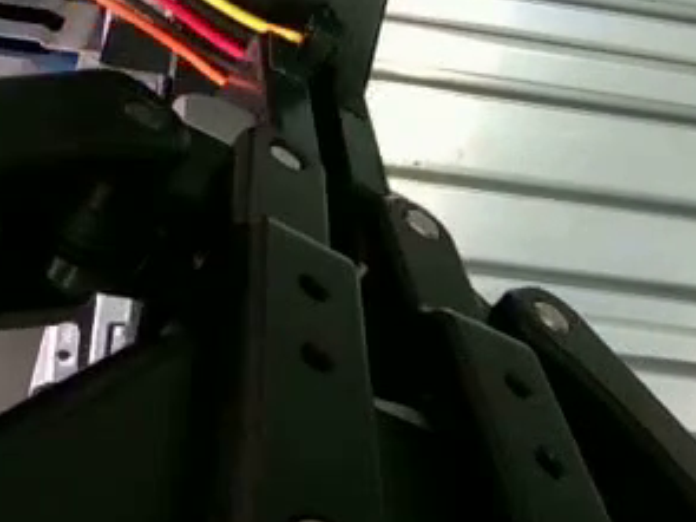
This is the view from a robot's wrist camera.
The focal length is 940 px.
(1) Quick one: the surface at x=166, y=64 or the surface at x=680, y=483, which is farther out from the camera?
Solution: It's the surface at x=166, y=64.
(2) Does the camera see the surface at x=657, y=216 at a greater distance than the surface at x=168, y=367? Reply YES or NO.
Solution: YES.
(3) Checking: how far is the surface at x=553, y=244 from my camera right now (cm)? Roughly is fine.
Solution: 41 cm from the camera.
